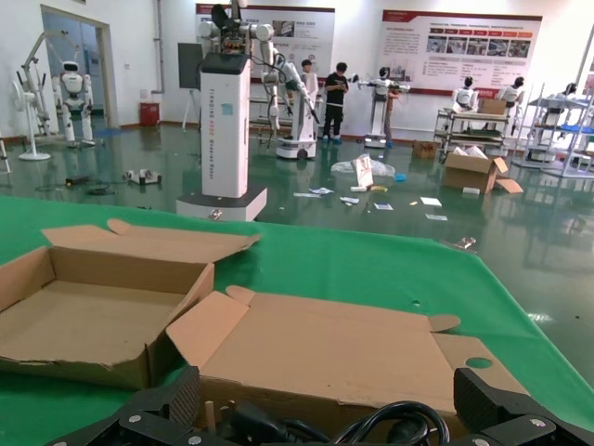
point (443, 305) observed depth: 1.7 feet
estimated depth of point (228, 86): 7.7 feet
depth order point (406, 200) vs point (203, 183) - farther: Point (406, 200)
